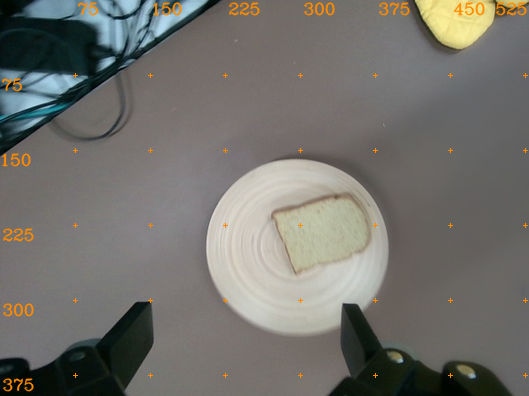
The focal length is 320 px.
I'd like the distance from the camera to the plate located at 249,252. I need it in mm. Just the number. 574
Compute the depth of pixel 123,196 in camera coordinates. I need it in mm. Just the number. 582
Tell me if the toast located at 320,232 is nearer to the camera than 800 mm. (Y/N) Y.
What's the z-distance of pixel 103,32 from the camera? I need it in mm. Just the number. 525
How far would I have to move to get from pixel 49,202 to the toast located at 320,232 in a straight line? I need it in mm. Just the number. 502
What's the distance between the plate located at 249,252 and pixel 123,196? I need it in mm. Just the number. 251
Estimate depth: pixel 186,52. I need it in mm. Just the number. 534
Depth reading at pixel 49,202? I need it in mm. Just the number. 594
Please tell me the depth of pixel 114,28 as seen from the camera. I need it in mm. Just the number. 523
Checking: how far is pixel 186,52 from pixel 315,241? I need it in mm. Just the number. 385
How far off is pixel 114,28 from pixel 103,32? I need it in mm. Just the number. 20
